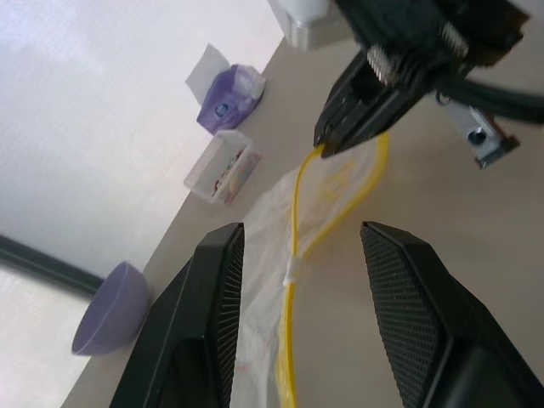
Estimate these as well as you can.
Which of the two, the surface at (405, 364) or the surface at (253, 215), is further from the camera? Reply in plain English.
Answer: It would be the surface at (253, 215).
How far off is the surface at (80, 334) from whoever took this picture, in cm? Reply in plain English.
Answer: Close to 49.9 centimetres.
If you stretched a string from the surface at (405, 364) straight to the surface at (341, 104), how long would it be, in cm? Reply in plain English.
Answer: The distance is about 14.8 centimetres.
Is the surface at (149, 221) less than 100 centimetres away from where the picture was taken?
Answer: Yes.
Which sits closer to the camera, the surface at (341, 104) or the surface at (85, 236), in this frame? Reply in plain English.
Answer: It looks like the surface at (341, 104) is nearer.
